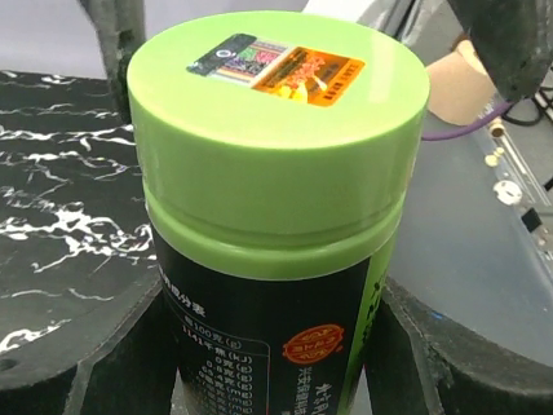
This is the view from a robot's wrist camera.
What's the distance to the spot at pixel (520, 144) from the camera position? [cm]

around 228.2 cm

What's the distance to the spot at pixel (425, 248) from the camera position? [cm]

around 67.3 cm

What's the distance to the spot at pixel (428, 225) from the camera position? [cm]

around 70.2 cm

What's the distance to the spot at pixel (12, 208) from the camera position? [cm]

around 54.1 cm

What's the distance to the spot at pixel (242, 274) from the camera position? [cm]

around 8.1 cm

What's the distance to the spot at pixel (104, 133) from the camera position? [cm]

around 64.4 cm

